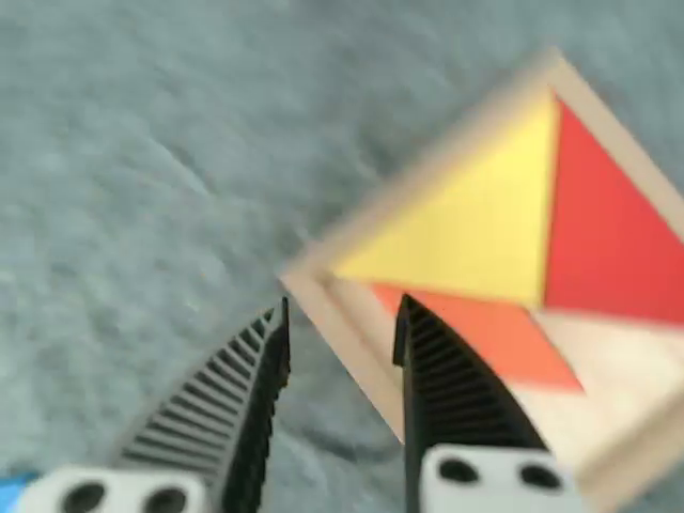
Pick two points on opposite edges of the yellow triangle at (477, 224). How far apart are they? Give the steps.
True size ≈ 5.0 cm
Opposite edges: (440, 179), (541, 301)
Size in the image = √((541 - 440)² + (301 - 179)²) = 158 px
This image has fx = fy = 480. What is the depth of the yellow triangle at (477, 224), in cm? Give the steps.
Depth = focal length × true size / size in the image = 480 × 5.0 / 158 = 15.2 cm
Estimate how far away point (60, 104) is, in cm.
16.6
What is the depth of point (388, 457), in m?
0.158
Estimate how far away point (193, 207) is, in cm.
16.3
